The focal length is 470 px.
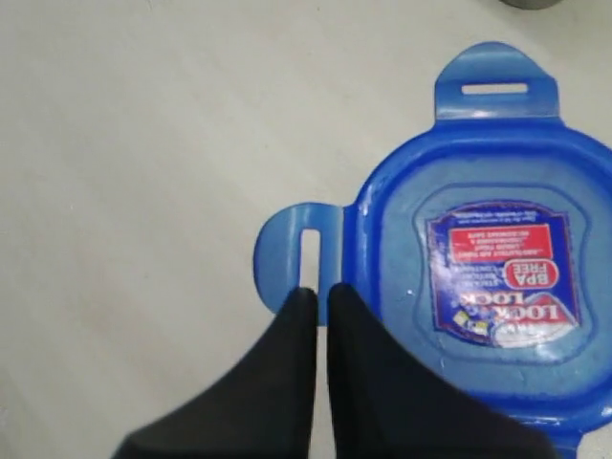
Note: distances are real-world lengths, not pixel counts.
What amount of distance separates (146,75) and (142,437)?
1.089 ft

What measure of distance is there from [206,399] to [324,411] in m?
0.244

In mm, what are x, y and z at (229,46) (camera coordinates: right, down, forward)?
(-54, -121, 344)

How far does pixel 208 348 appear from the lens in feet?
0.990

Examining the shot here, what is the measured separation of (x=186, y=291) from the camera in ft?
1.019

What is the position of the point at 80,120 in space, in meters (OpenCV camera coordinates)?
(-0.162, -0.067, 0.344)

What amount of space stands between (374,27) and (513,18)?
94 mm

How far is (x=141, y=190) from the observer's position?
328 mm

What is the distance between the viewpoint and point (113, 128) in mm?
340

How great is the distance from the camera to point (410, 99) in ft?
1.054

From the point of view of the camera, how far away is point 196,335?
0.304 m

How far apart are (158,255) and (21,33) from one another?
20.9cm

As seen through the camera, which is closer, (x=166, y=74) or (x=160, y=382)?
(x=160, y=382)

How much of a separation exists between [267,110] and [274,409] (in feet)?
0.939

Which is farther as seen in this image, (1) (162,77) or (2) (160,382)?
(1) (162,77)

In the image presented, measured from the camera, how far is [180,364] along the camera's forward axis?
30.1 cm

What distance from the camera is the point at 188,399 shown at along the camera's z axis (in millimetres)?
296

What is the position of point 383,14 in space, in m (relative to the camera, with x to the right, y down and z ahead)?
(0.056, -0.140, 0.336)

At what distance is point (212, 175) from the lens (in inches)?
12.79

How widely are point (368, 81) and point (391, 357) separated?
0.897 ft
